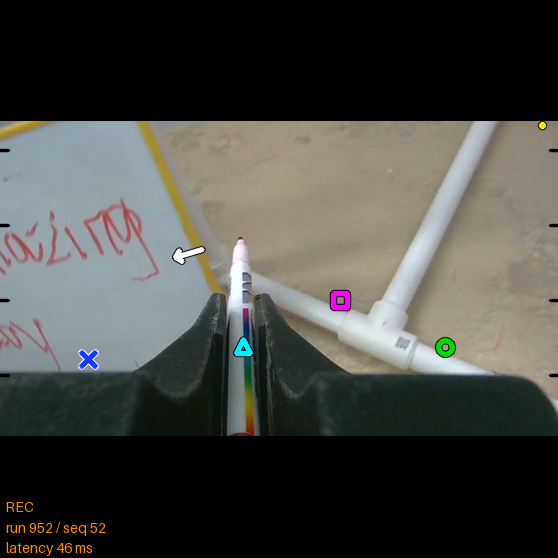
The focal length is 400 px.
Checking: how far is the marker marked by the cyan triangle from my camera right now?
122 millimeters.
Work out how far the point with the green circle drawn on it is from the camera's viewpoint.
384 millimeters.
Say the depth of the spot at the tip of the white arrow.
290 millimeters.
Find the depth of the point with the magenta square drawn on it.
428 millimeters.
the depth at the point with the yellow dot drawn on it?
486 millimeters.
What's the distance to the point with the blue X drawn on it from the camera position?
355 millimeters.
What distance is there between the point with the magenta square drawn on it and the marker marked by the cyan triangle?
316 millimeters.
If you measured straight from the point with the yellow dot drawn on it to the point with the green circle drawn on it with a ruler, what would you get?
311 millimeters.
